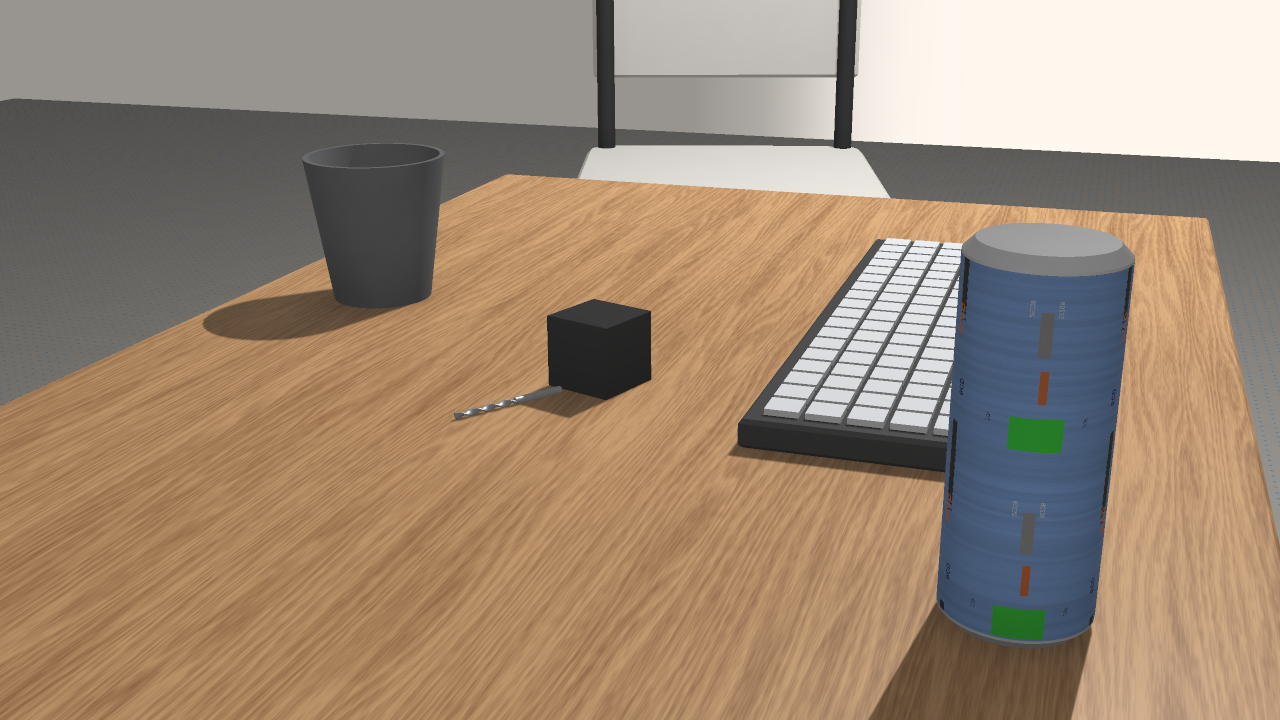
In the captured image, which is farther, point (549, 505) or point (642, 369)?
point (642, 369)

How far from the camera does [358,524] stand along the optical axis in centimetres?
55.2

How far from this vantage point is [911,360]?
68.8 cm

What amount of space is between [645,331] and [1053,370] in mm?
303

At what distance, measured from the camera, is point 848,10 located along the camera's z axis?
2145 mm

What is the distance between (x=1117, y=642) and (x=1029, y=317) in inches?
4.83

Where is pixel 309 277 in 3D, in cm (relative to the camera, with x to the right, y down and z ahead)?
(-21.6, -5.4, 90.6)

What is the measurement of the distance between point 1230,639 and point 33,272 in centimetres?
328.1

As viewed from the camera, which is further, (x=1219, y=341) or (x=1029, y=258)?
(x=1219, y=341)

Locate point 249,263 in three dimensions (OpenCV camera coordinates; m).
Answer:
(-0.948, -0.234, 3.359)

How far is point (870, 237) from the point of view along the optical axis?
1.001 m

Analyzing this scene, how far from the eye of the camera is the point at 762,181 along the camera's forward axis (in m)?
1.972

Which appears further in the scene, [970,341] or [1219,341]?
[1219,341]

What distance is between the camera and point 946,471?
46.5 cm

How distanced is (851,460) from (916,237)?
0.426m

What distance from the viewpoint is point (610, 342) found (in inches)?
26.69

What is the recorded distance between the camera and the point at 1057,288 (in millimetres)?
415
